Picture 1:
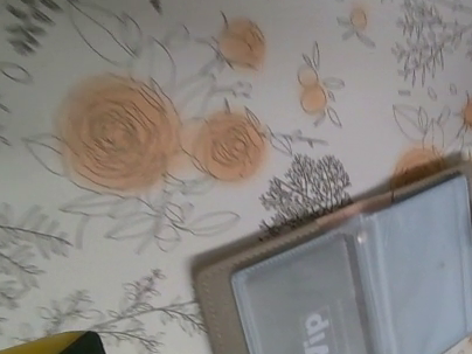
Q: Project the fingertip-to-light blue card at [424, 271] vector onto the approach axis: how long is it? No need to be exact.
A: Approx. 5 inches.
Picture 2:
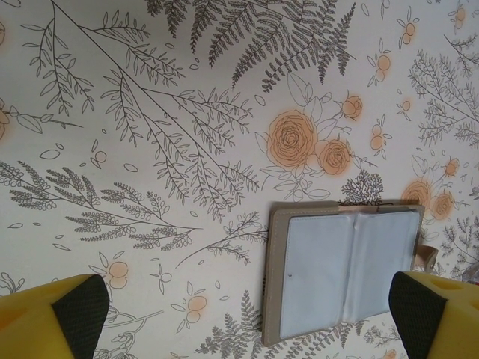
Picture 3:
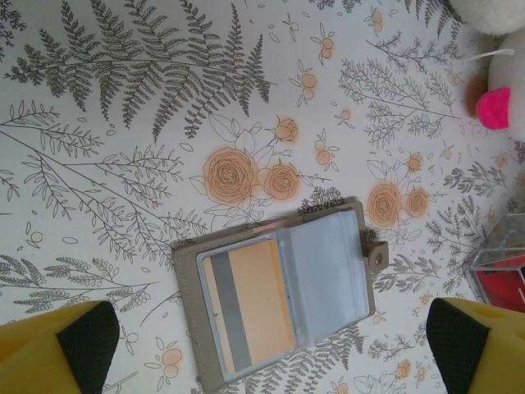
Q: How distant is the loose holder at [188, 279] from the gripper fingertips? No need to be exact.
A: Approx. 5 inches.
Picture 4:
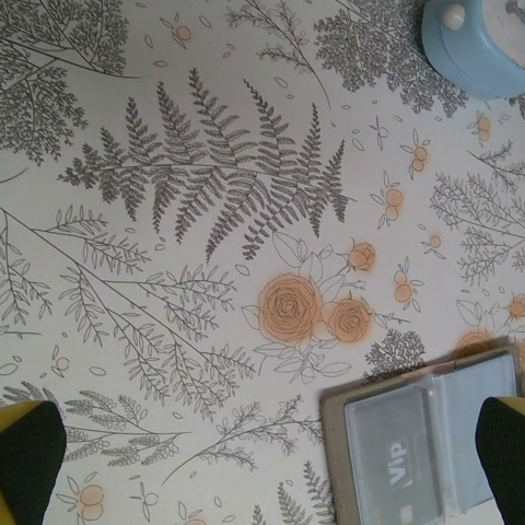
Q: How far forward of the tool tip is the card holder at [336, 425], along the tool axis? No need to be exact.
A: Approx. 4 inches.
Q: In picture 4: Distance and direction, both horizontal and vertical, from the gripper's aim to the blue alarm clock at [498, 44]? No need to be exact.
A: Right 6 inches, up 3 inches.
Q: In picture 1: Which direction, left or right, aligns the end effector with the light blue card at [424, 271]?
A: Right.
